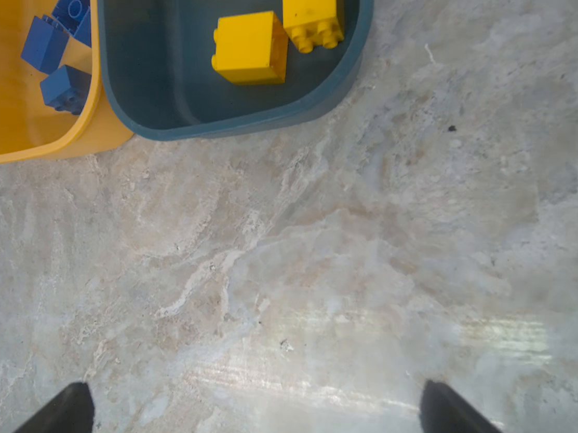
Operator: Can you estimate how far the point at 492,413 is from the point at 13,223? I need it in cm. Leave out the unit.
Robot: 41.5
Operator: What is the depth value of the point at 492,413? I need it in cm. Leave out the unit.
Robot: 21.0
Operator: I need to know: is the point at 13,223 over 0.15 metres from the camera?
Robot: yes
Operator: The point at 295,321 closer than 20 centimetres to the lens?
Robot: no
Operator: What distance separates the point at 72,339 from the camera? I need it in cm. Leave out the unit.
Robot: 30.3
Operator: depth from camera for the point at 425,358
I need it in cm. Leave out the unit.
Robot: 22.0
